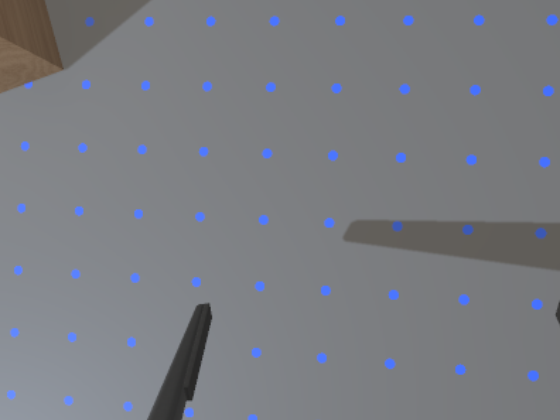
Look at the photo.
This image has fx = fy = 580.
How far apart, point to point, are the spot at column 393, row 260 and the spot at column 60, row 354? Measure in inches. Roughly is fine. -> Approximately 5 inches.
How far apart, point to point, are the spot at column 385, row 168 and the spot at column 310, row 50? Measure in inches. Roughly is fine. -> Approximately 2 inches.
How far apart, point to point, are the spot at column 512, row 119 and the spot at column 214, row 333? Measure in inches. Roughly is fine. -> Approximately 5 inches.
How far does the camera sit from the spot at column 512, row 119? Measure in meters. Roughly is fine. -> It's 0.19 meters away.
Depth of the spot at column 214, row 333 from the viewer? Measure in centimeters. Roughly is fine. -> I'd say 21 centimeters.
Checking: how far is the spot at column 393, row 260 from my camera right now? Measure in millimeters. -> Around 195 millimeters.
